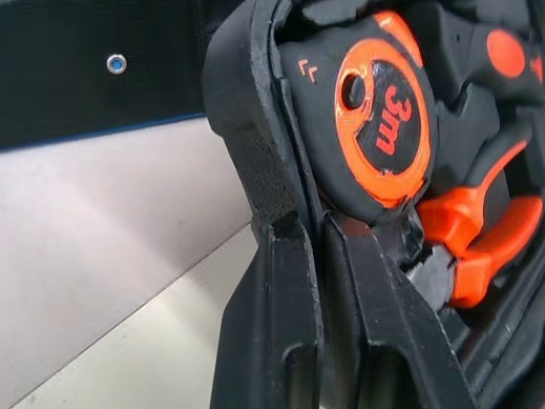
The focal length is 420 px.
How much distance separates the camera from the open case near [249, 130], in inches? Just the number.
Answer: 4
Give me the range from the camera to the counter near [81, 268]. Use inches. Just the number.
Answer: 8
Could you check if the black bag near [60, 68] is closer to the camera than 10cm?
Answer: No.
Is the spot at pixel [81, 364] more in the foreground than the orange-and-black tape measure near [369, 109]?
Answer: No.
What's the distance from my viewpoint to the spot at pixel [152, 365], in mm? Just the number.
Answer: 164
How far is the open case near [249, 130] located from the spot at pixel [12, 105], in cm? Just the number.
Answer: 22
